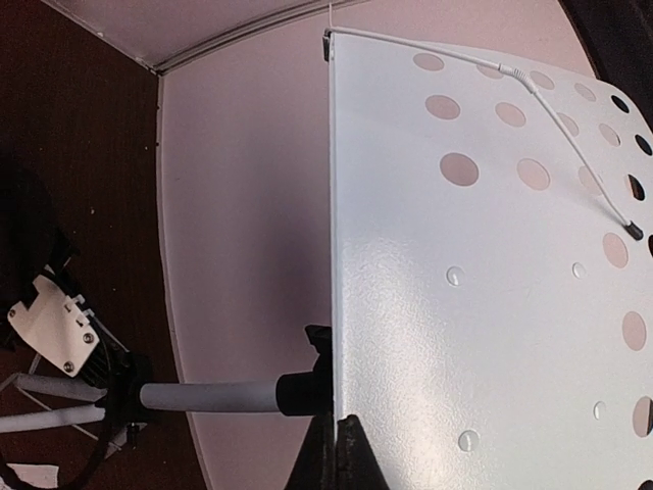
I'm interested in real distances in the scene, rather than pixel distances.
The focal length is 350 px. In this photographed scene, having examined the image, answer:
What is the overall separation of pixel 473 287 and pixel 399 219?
0.040 meters

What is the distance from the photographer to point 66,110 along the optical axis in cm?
43.7

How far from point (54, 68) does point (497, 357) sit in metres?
0.692

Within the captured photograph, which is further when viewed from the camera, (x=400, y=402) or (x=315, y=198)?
(x=315, y=198)

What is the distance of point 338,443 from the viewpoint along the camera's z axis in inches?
2.96

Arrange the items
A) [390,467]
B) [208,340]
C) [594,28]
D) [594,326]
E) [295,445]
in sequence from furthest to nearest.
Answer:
[594,28] > [208,340] > [295,445] > [594,326] > [390,467]

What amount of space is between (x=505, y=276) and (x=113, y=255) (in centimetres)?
60.4

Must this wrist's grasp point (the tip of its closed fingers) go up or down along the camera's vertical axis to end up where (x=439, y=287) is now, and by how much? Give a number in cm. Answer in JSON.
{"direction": "up", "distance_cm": 3.8}

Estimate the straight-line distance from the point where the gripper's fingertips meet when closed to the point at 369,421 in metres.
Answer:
0.017

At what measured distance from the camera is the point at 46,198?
0.130 metres

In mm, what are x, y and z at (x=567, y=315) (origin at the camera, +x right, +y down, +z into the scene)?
(102, 32, 124)

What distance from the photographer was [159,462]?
1.645 feet

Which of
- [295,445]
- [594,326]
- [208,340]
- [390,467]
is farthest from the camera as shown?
[208,340]

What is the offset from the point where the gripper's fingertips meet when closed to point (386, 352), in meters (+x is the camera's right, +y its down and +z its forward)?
(0.017, -0.017, 0.023)

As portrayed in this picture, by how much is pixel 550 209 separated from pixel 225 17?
30.18 inches

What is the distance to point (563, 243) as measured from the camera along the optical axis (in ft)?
0.450

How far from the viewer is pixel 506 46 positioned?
53.6cm

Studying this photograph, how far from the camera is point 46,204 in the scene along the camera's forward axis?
13.1 centimetres

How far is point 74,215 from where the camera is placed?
45.0 cm

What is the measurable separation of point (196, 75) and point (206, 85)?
51 mm

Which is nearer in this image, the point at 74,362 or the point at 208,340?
the point at 74,362

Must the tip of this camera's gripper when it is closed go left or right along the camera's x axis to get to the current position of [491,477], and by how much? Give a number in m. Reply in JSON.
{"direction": "right", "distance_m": 0.057}

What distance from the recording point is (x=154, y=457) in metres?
0.495

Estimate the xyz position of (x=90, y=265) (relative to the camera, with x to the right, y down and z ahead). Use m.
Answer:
(-0.394, 0.038, 0.471)

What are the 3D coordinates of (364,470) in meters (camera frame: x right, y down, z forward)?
(0.007, 0.048, 0.062)

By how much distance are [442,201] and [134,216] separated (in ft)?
2.042
